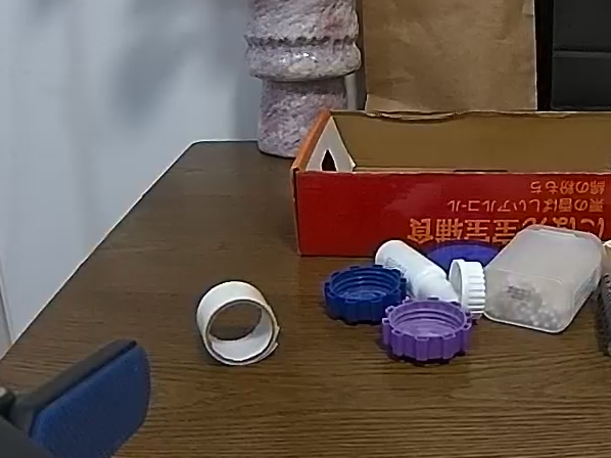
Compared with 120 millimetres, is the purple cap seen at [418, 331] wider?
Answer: no
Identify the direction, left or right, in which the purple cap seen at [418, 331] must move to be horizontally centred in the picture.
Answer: left
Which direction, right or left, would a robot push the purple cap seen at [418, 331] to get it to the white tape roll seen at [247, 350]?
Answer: left
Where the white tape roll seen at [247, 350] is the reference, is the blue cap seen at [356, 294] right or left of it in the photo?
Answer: right
